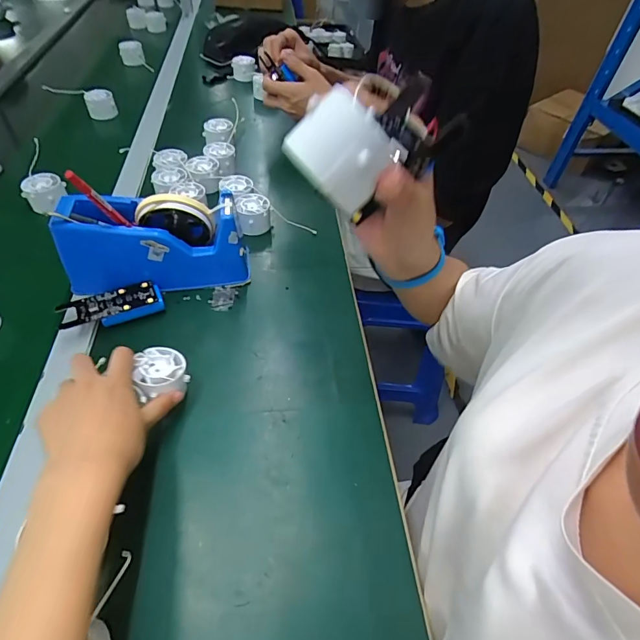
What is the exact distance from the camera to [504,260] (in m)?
2.496

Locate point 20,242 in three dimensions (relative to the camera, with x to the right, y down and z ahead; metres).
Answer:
(-0.526, -0.136, 0.713)

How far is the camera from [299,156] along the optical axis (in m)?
0.187

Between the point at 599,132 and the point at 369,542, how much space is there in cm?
252.8

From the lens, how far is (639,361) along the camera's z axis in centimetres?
19.6

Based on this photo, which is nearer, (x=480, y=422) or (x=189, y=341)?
(x=480, y=422)

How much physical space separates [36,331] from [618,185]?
8.983 ft

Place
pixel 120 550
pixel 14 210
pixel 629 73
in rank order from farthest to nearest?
1. pixel 629 73
2. pixel 14 210
3. pixel 120 550

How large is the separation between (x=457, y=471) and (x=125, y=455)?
0.224m

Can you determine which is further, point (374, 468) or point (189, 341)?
point (189, 341)

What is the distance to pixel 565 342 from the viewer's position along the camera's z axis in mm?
233

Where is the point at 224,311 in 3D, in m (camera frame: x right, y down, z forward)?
(-0.113, -0.010, 0.480)

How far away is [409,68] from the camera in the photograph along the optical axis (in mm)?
632

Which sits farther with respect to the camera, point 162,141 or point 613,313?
point 162,141

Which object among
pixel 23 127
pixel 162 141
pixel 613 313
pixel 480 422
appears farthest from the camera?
pixel 23 127

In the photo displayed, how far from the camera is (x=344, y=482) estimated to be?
35.8 cm

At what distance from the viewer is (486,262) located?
248.3 cm

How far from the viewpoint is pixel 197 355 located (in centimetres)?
43.8

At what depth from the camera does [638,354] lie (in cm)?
19.8

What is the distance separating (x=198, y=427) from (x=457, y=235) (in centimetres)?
61.8

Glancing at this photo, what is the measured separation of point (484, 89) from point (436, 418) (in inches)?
33.90

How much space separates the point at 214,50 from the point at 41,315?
719 millimetres

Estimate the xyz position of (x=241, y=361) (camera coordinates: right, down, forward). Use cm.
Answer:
(-8.5, 4.5, 43.7)
